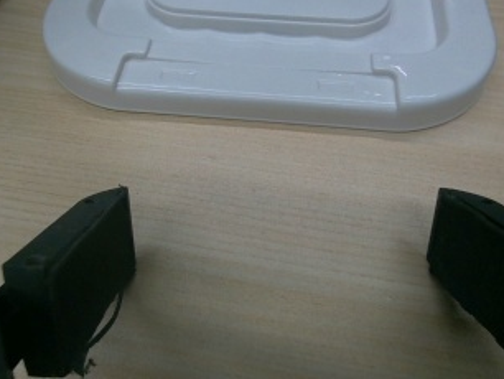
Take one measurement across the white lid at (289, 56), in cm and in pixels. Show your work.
Physical size ≈ 15.5 cm
Endpoints: (51, 56), (493, 56)
Size in pixels = 493 − 51 = 442 px
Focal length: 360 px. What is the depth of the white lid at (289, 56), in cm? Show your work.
Distance from the camera = focal length × physical size ÷ size in pixels = 360 × 15.5 ÷ 442 = 12.6 cm
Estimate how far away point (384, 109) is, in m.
0.12
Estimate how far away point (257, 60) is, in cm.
13.4
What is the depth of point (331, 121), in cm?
12.3
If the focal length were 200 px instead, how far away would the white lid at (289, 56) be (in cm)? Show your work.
Distance from the camera = focal length × physical size ÷ size in pixels = 200 × 15.5 ÷ 442 = 7.0 cm
